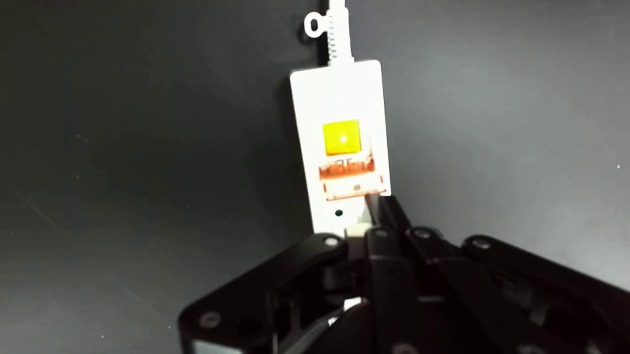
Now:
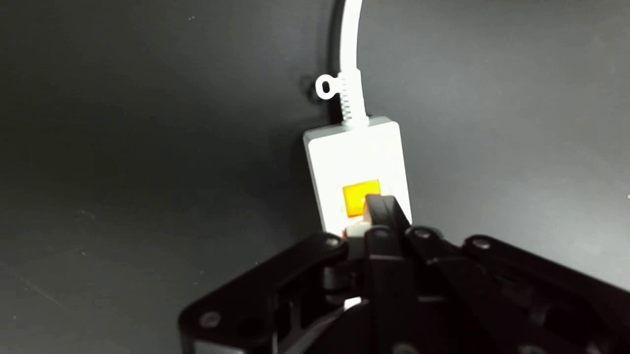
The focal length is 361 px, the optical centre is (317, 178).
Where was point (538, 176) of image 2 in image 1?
[525, 138]
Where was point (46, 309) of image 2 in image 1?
[40, 228]
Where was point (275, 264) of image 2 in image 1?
on the gripper
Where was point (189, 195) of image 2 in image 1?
[179, 129]
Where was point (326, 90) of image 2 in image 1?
[314, 28]
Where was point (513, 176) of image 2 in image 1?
[499, 136]
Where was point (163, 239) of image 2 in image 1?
[152, 170]
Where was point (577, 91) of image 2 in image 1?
[571, 53]
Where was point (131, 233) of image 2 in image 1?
[122, 161]
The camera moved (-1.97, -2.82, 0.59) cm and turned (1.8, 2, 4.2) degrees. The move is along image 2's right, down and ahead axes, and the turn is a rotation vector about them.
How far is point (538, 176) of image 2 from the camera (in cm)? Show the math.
Match in image 1: (525, 138)
Lens distortion: small
Corrected for the turn = (525, 138) rotated by (-1.8, -2, -4.2) degrees = (505, 136)
Shift in y = 136 - 176 = -40 px
Pixels from centre = 136 - 178 = -42 px
Depth = (focal length * move down - pixels from centre * move ahead) / shift = (361 * (-2.82) - (-42) * 0.59) / (-40) = (-1018.02 - (-24.78)) / (-40) = -993.24 / (-40) = 24.8 cm
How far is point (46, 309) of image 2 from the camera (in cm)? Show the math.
Match in image 1: (40, 228)
Lens distortion: small
Corrected for the turn = (40, 228) rotated by (-1.8, -2, -4.2) degrees = (23, 263)
Shift in y = 263 - 309 = -46 px
Pixels from centre = 263 - 178 = 85 px
Depth = (focal length * move down - pixels from centre * move ahead) / shift = (361 * (-2.82) - 85 * 0.59) / (-46) = (-1018.02 - 50.15) / (-46) = -1068.17 / (-46) = 23.2 cm
